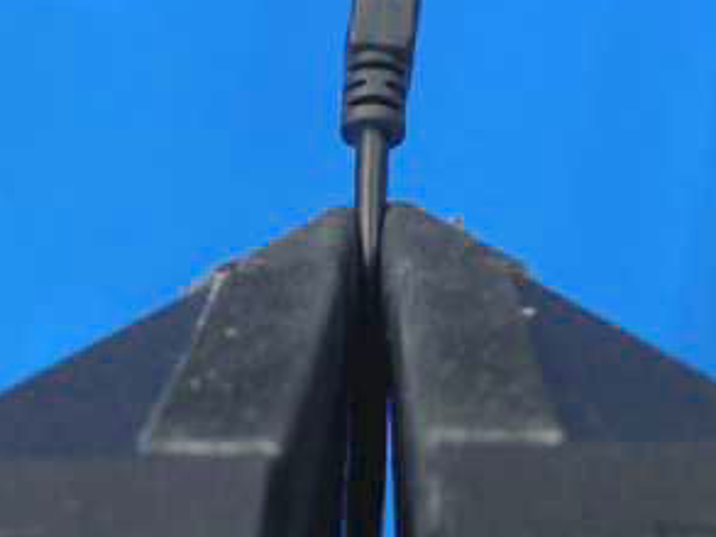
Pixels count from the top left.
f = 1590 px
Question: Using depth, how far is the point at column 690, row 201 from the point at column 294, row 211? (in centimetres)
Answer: 6.3 centimetres

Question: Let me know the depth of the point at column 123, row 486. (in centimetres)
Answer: 9.1 centimetres

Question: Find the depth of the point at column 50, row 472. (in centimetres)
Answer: 9.3 centimetres

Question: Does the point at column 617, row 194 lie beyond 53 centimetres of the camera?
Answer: no

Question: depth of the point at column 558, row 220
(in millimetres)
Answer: 249 millimetres

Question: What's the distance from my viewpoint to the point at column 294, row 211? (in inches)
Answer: 9.9 inches

